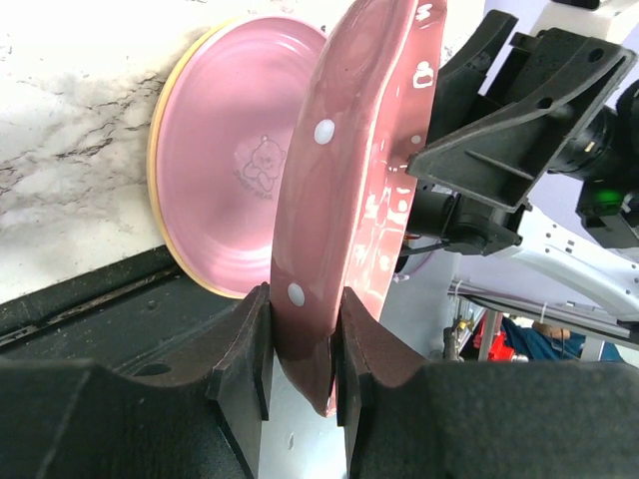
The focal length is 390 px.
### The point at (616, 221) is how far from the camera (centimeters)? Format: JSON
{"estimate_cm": 30.9}

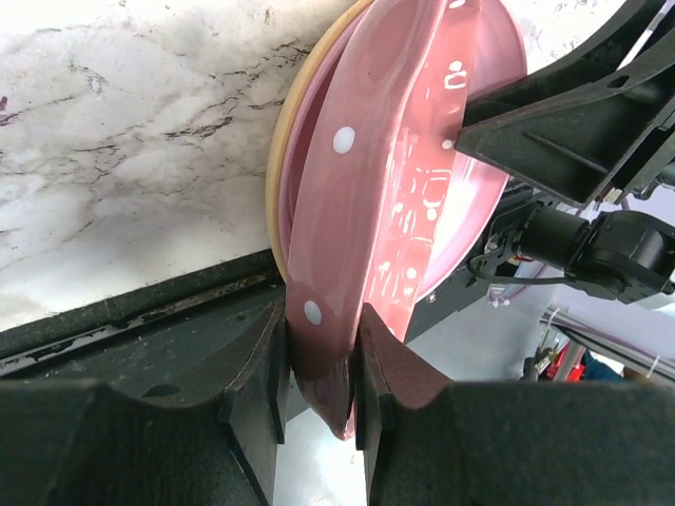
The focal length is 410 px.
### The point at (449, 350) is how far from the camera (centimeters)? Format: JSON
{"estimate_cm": 49.7}

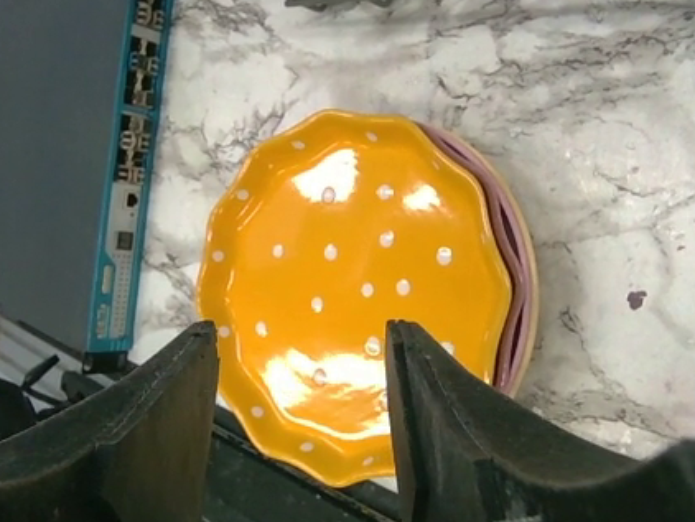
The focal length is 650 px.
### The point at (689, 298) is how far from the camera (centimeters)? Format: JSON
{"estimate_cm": 28.9}

